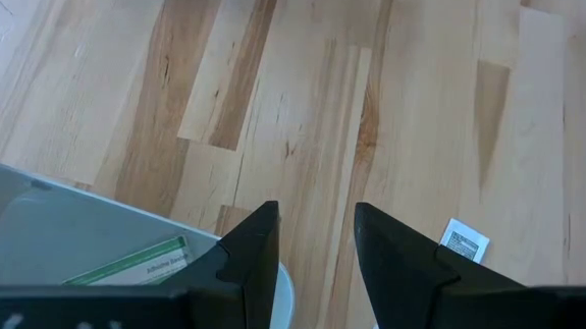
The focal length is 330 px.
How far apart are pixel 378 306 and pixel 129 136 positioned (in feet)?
0.694

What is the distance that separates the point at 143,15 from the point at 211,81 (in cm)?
7.8

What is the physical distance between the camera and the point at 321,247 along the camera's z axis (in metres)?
0.234

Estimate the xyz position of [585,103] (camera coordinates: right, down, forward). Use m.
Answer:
(0.258, -0.054, 0.289)

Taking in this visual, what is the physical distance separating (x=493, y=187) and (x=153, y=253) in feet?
0.844

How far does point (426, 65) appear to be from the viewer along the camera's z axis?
0.278 meters

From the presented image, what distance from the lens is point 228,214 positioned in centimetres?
23.1

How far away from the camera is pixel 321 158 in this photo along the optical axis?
24.9cm

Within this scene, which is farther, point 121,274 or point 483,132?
point 483,132

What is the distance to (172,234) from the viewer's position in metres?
0.220

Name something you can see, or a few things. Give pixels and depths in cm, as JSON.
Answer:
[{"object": "green-white strip", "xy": [130, 268], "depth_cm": 21.1}]

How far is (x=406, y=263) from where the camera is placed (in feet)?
0.234

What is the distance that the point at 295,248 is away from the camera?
0.231m

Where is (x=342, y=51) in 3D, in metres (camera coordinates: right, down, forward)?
(0.041, -0.093, 0.272)

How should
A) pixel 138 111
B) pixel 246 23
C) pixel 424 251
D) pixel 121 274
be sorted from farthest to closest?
pixel 246 23, pixel 138 111, pixel 121 274, pixel 424 251

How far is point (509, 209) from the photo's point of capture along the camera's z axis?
258 millimetres

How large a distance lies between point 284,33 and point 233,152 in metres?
0.109

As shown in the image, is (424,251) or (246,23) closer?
(424,251)
